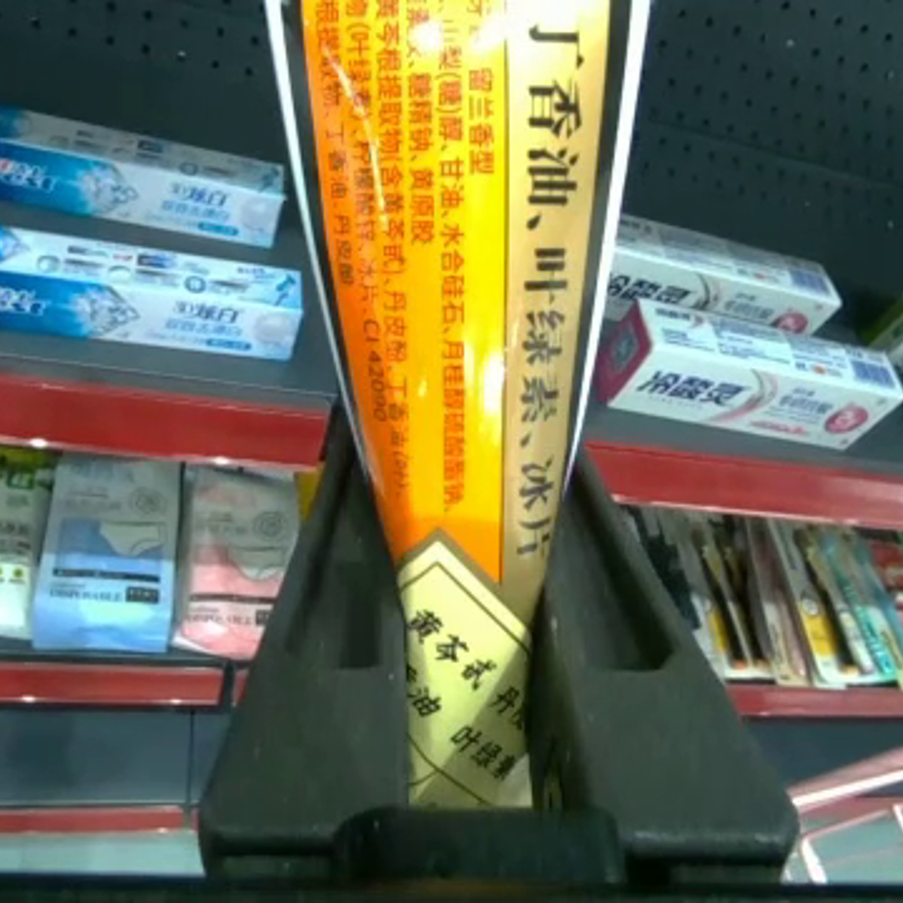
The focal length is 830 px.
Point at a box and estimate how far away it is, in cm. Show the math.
Pixel: (1, 151)
Opposite edges: (89, 214), (106, 128)
Size in pixels = sqrt((106 - 89)^2 + (214 - 128)^2) = 88 px
Physical size: about 5.0 cm
Distance from the camera = focal length * physical size / size in pixels = 830 * 5.0 / 88 = 47.2 cm
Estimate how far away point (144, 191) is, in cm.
48.3
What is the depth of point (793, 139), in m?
0.706
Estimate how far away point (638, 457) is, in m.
0.516
